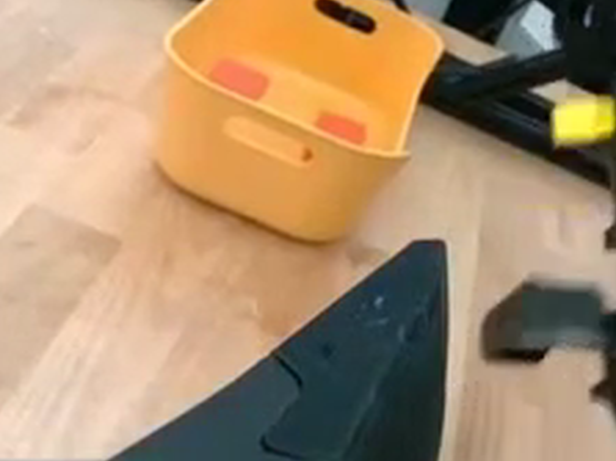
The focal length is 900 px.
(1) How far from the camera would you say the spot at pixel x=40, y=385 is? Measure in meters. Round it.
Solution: approximately 0.39 meters
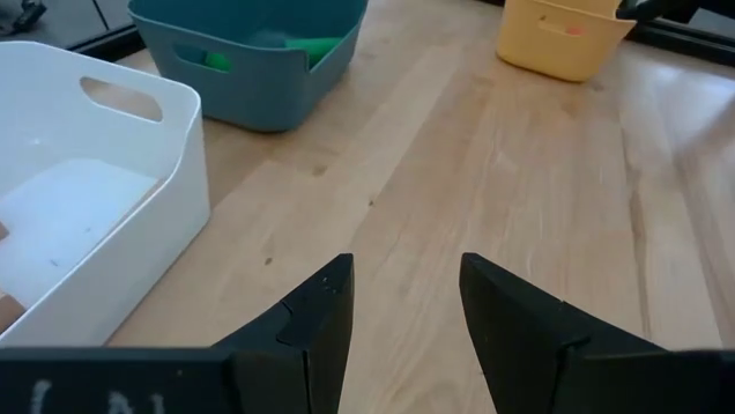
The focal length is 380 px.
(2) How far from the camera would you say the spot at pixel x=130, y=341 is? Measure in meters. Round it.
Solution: approximately 0.18 meters
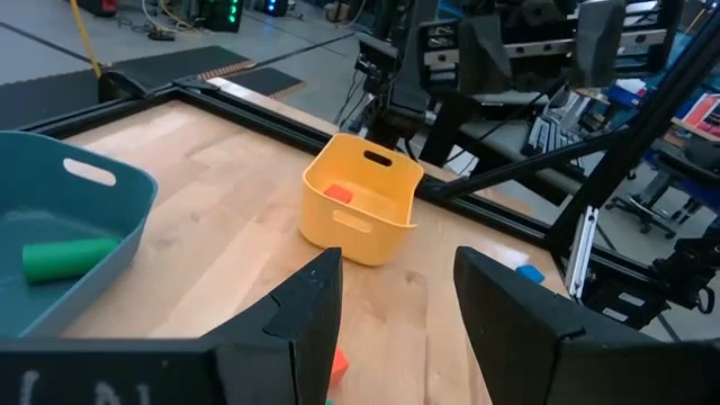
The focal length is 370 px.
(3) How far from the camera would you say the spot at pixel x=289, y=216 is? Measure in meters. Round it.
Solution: approximately 0.47 meters
